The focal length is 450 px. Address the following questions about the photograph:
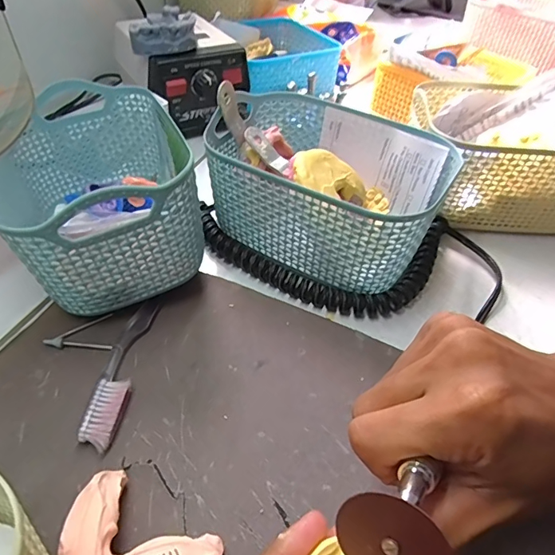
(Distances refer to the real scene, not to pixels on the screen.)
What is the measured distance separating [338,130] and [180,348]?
8.47 inches

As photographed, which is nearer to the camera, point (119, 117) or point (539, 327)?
point (539, 327)

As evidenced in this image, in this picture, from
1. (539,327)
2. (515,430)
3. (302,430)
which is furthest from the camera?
(539,327)

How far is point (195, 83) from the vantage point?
1.406 feet

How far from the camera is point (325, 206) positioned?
0.902 ft

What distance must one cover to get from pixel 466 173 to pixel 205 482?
28.0cm

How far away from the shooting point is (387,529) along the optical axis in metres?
0.135

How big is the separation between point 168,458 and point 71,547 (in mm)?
64

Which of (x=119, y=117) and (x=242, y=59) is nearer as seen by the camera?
(x=119, y=117)

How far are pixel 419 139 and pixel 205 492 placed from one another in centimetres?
27.3

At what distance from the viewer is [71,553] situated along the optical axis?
172 millimetres

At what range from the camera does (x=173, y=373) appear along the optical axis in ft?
0.878

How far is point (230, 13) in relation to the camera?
56.9 centimetres

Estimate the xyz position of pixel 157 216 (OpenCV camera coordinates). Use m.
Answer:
(-0.067, -0.034, 0.248)

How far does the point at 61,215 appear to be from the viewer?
220mm

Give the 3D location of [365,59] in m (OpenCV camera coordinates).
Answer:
(0.116, -0.289, 0.599)

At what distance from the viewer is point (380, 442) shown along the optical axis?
0.169 meters

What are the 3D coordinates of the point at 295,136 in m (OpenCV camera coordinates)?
(0.015, -0.122, 0.389)

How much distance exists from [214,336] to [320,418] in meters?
0.085

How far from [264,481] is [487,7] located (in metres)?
0.660

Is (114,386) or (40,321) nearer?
(114,386)

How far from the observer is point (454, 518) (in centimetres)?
17.0

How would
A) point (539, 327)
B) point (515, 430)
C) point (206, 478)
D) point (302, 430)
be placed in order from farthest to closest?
point (539, 327), point (302, 430), point (206, 478), point (515, 430)
